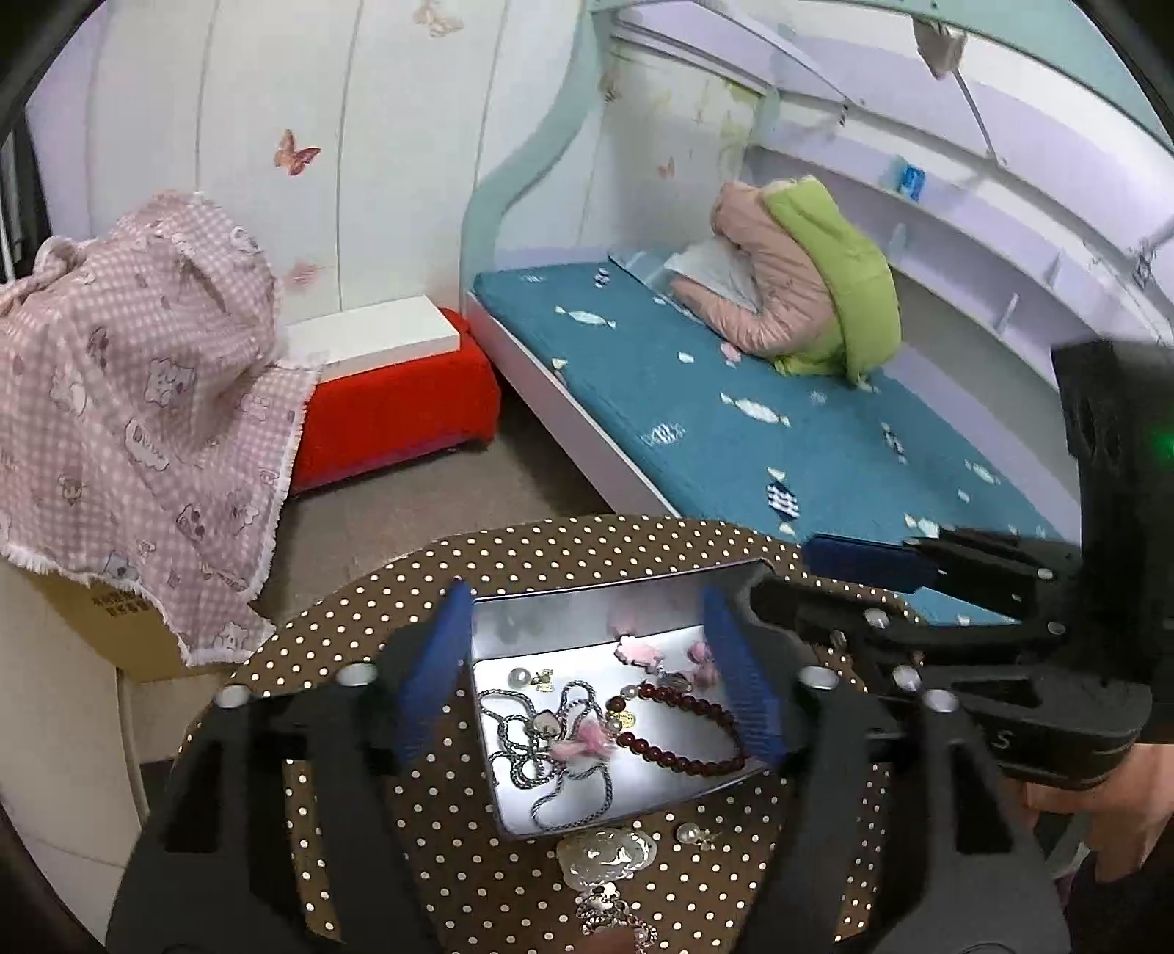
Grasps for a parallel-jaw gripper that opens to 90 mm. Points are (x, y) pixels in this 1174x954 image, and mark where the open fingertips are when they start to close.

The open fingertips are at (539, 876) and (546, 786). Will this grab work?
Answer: Yes

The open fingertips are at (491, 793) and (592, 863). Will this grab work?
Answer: No

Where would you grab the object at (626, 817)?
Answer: [[548, 870], [585, 786]]

